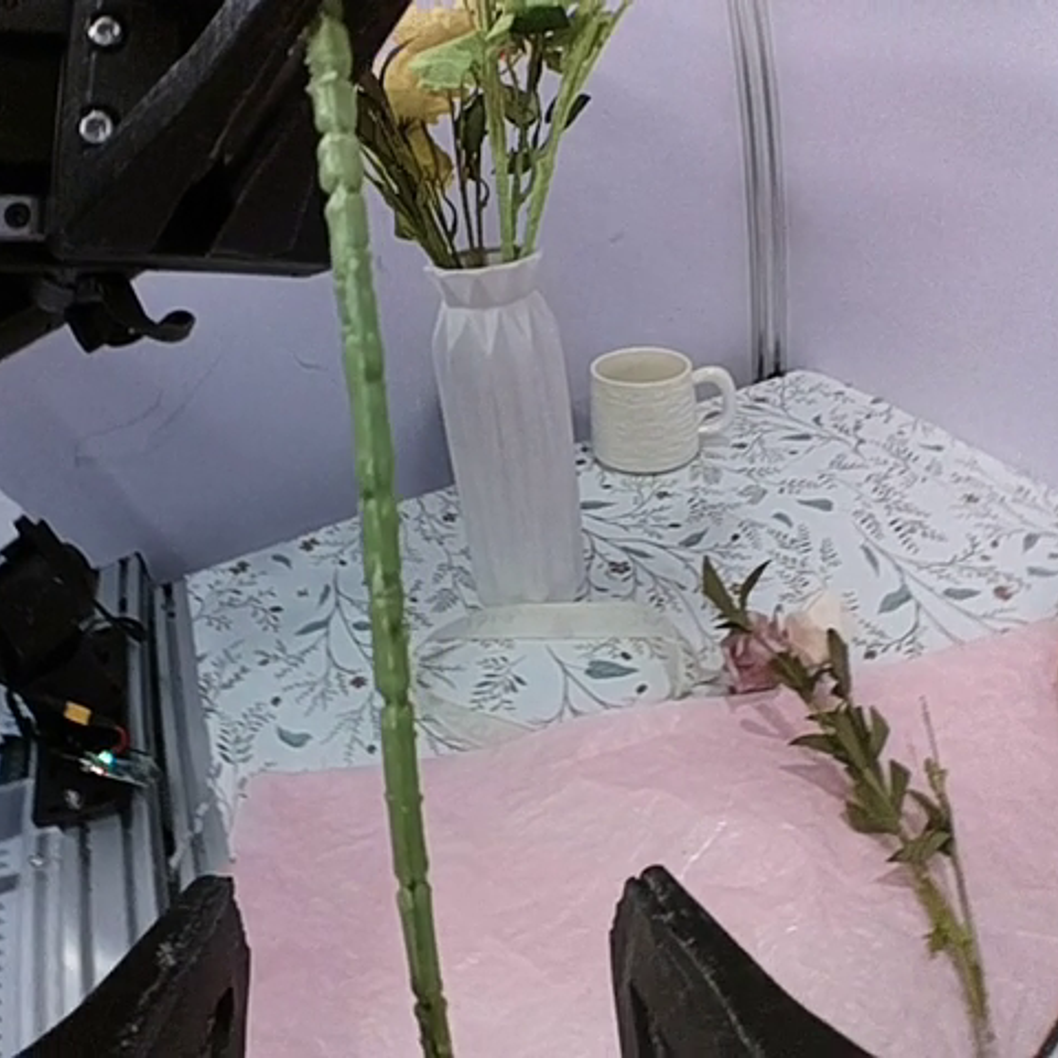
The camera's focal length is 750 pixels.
- Suppose a person claims the cream mug is farther from the lens than the vase. Is that person right or wrong?
- right
- If depth is the z coordinate along the optical axis, pointing away from the lens, is the depth of the cream mug lower than that of the vase?
- no
